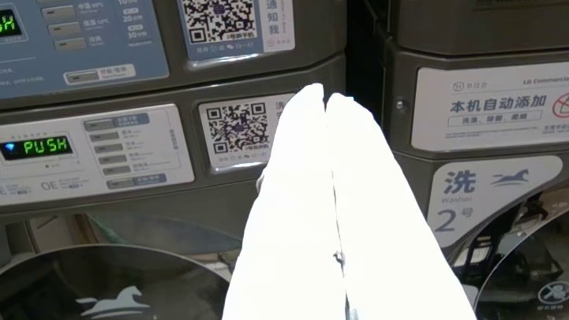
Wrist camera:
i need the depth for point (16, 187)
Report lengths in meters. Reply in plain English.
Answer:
The depth of point (16, 187) is 0.547m.
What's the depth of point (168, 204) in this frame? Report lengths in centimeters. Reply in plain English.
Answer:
Along the camera's viewing axis, point (168, 204) is 59.1cm out.
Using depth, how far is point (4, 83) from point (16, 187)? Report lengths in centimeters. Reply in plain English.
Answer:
Point (4, 83) and point (16, 187) are 13.3cm apart.
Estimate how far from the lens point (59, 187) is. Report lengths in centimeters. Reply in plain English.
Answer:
The depth of point (59, 187) is 55.2cm.
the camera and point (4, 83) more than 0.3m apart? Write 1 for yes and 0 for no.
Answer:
1
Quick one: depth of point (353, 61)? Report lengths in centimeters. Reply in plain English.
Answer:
Relative to the camera, point (353, 61) sits at a depth of 59.0cm.
